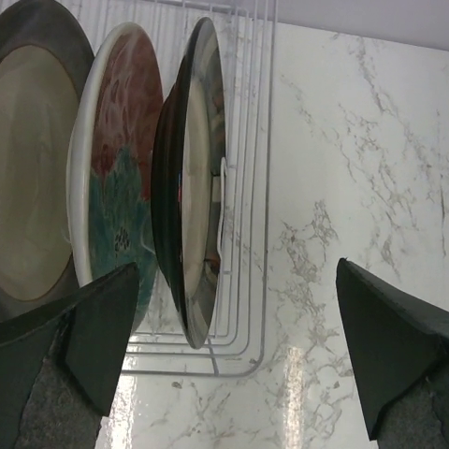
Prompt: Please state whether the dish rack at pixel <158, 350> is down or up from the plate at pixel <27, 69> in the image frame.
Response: down

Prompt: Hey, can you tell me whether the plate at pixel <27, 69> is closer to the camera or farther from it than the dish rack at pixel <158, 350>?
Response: closer

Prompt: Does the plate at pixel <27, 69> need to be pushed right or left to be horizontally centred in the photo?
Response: right

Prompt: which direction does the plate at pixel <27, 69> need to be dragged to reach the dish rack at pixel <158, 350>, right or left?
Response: right

